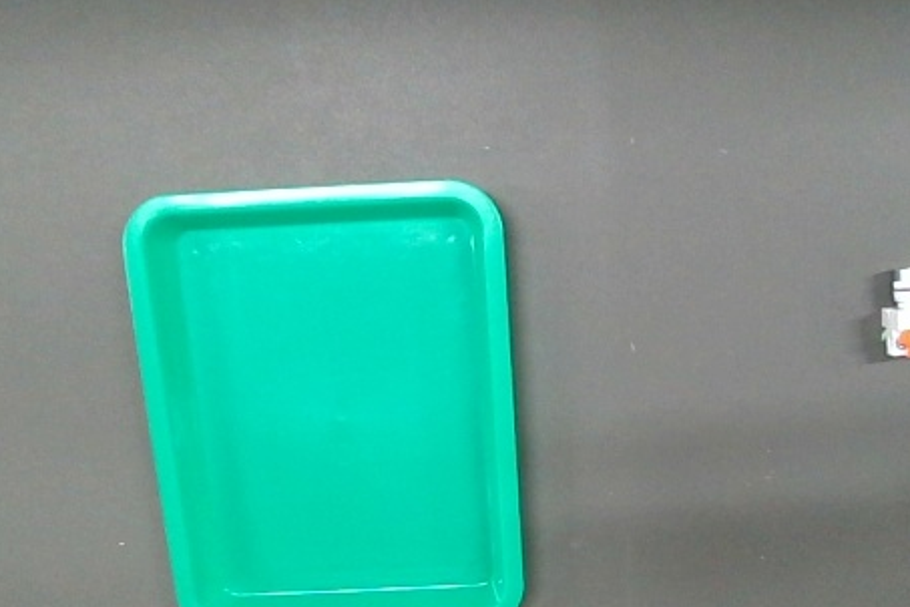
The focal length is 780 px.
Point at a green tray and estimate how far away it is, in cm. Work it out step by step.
Pixel: (322, 326)
Edges: (150, 422), (513, 402)
Span in pixels = √((513 − 150)² + (422 − 402)²) = 364 px
Real span ≈ 26.3 cm
Depth = focal length × real span / span in pixels = 780 × 26.3 / 364 = 56.4 cm
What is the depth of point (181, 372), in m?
0.570
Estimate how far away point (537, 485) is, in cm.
59.8
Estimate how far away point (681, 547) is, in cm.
60.9
